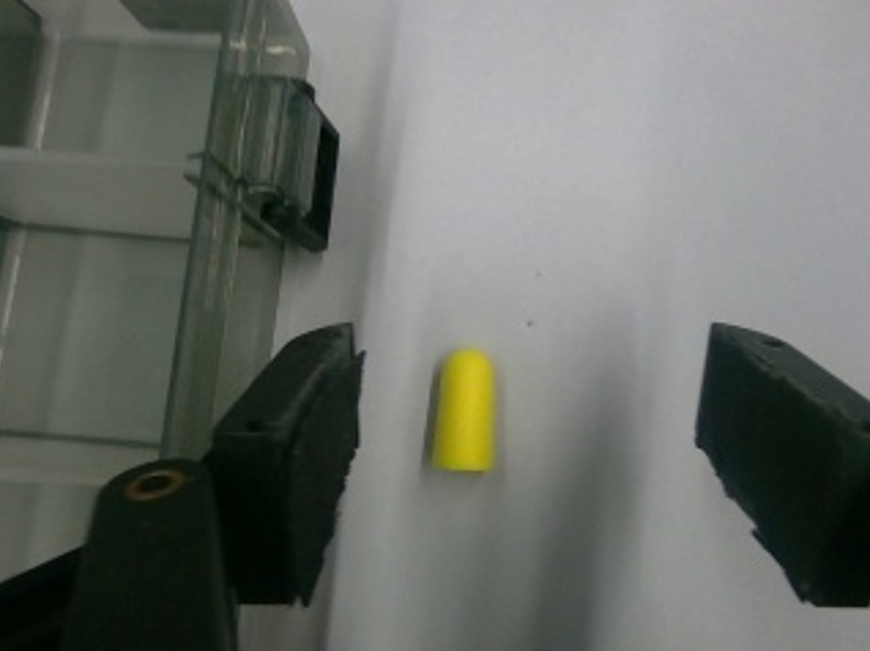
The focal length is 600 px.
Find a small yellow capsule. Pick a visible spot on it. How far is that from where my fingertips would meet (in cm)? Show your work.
Where the fingertips would meet: at (529, 367), depth ≈ 11.4 cm
Small yellow capsule: at (463, 428), depth ≈ 11.8 cm
Forward = object depth - fingertip depth = 11.8 - 11.4 = 0.4 cm
Right of the fingertips ≈ -1.3 cm
Down from the fingertips ≈ 1.2 cm
Total distance = sqrt(forward^2 + right^2 + down^2) = sqrt(0.4^2 + (-1.3)^2 + 1.2^2) = 1.8 cm
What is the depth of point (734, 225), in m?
0.13
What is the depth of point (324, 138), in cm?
12.3
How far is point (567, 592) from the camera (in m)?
0.12
